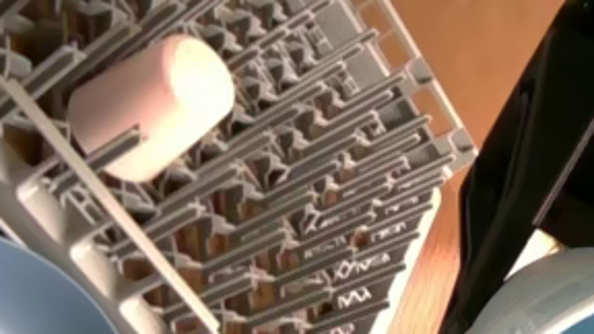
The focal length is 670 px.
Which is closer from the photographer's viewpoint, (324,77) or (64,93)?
(64,93)

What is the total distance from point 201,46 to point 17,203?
0.481ft

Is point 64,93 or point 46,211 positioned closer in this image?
point 46,211

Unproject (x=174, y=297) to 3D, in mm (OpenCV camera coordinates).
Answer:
(-66, 72, 378)

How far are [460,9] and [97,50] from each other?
50.5cm

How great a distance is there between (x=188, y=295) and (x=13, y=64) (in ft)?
0.619

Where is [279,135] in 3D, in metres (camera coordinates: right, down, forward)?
(-0.013, -0.029, 0.642)

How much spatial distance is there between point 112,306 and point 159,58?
0.486ft

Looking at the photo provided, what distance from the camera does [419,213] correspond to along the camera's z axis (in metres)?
0.693

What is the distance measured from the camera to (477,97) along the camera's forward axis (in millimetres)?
860

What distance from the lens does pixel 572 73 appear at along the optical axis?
15.6cm

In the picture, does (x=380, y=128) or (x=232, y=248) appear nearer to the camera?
(x=232, y=248)

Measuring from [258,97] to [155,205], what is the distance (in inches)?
6.98

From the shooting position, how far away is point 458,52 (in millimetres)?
848

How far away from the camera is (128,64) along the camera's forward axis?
0.438 metres

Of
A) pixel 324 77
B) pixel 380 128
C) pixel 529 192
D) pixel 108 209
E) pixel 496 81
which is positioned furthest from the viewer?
pixel 496 81

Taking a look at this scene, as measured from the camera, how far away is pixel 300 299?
1.607 ft

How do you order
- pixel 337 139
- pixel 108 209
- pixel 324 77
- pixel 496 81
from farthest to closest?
pixel 496 81 → pixel 337 139 → pixel 324 77 → pixel 108 209

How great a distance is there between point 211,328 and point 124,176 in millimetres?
138

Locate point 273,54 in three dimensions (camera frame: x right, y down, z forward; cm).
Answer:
(-1.9, -10.9, 68.7)

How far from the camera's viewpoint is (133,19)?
0.542 m

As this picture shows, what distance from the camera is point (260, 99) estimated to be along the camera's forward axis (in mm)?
644

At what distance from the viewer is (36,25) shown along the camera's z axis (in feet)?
1.584
